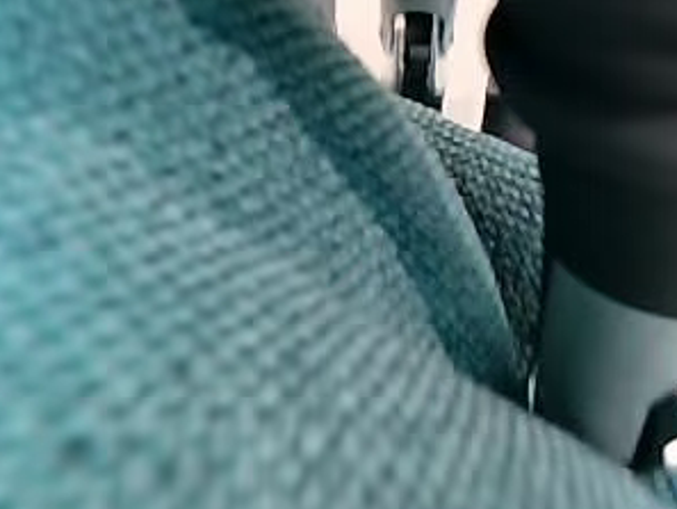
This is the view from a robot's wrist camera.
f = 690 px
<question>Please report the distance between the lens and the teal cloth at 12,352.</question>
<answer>5.8 cm</answer>
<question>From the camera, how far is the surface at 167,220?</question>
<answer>6.9 cm</answer>
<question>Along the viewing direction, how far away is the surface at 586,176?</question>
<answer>6.1 cm</answer>
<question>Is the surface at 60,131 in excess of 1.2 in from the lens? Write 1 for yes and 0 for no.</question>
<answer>1</answer>
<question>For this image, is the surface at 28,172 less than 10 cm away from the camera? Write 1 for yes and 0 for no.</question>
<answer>1</answer>
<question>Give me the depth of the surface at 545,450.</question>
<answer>7.4 cm</answer>
